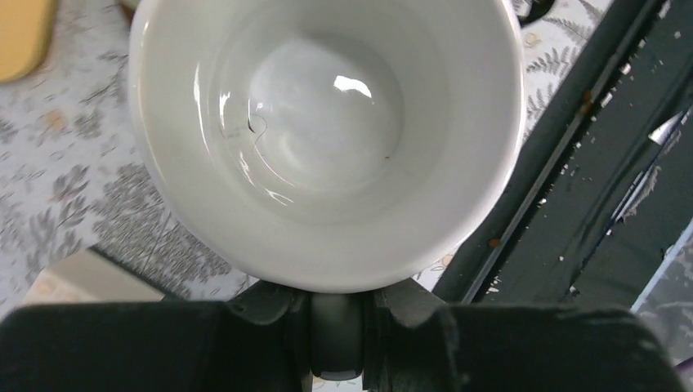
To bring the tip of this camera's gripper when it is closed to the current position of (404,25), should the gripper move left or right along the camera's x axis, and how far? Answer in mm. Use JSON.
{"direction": "right", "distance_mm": 17}

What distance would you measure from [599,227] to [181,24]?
0.319 metres

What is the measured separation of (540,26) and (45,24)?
0.333m

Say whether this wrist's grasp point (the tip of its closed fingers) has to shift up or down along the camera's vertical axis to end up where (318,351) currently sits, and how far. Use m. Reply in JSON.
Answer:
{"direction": "down", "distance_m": 0.020}

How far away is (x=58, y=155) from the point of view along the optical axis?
0.794 feet

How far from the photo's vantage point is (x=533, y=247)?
0.280m

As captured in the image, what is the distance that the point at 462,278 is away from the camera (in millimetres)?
283

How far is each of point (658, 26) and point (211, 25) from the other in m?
0.322

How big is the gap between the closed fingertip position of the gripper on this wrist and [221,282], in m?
0.157

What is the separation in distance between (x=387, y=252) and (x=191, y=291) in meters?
0.228

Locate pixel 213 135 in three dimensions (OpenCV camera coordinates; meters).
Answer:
(-0.037, -0.017, 0.095)

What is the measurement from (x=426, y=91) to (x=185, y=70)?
63 millimetres

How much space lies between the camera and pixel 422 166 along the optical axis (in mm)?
99

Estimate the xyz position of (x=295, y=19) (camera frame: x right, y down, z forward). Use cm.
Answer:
(-1.5, -5.2, 10.0)

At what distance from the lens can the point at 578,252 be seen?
0.925ft

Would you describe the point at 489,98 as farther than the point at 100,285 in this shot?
No

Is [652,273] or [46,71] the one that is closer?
[46,71]

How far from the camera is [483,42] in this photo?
80 millimetres

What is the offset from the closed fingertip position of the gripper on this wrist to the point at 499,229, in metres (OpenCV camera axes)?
(0.122, 0.005, 0.129)

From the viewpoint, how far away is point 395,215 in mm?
95

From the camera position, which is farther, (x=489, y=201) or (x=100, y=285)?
(x=100, y=285)

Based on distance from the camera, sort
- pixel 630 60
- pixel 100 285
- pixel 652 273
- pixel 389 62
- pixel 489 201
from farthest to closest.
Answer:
pixel 652 273 → pixel 630 60 → pixel 100 285 → pixel 389 62 → pixel 489 201

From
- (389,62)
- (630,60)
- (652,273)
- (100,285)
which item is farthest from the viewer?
(652,273)

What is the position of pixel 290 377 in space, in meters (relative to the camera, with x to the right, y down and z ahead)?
(-0.010, 0.031, 0.061)

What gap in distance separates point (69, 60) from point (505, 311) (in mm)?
301

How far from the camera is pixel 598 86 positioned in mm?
261

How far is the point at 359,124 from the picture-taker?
0.369 feet
